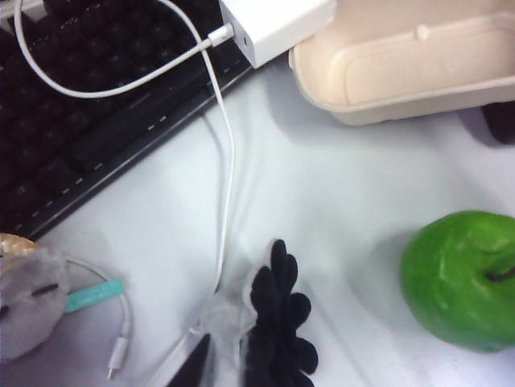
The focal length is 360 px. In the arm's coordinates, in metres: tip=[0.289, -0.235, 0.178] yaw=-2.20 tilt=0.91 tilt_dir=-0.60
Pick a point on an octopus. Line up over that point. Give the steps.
Octopus: pixel (278, 330)
Going straight down, the gripper lands at: (255, 346)
Error right in the picture ≈ 0.014 m
Error up in the picture ≈ 0.008 m
Picture right, in the arm's axes = (cos(yaw), sin(yaw)) = (cos(-2.20), sin(-2.20)) = (-0.589, -0.808)
Picture up, in the arm's axes = (-sin(yaw), cos(yaw)) = (0.808, -0.589)
Move = error right · picture right + error up · picture up = 0.014 · (-0.589, -0.808) + 0.008 · (0.808, -0.589) = (-0.002, -0.016) m
Goal = tip + move = (0.289, -0.235) + (-0.002, -0.016) = (0.287, -0.251) m
Distance to move = √((-0.002)² + (-0.016)²) = 0.016 m
Lined up already (within 0.02 m)? 0.016 < 0.02, so yes
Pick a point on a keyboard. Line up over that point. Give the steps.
Keyboard: pixel (80, 129)
Going straight down, the gripper lands at: (255, 346)
Error right in the picture ≈ -0.118 m
Error up in the picture ≈ 0.129 m
Picture right, in the arm's axes = (cos(yaw), sin(yaw)) = (cos(-2.20), sin(-2.20)) = (-0.589, -0.808)
Picture up, in the arm's axes = (-sin(yaw), cos(yaw)) = (0.808, -0.589)
Move = error right · picture right + error up · picture up = -0.118 · (-0.589, -0.808) + 0.129 · (0.808, -0.589) = (0.174, 0.019) m
Goal = tip + move = (0.289, -0.235) + (0.174, 0.019) = (0.463, -0.216) m
Distance to move = √(0.174² + 0.019²) = 0.175 m
Lined up already (within 0.02 m)? 0.175 ≥ 0.02, so no
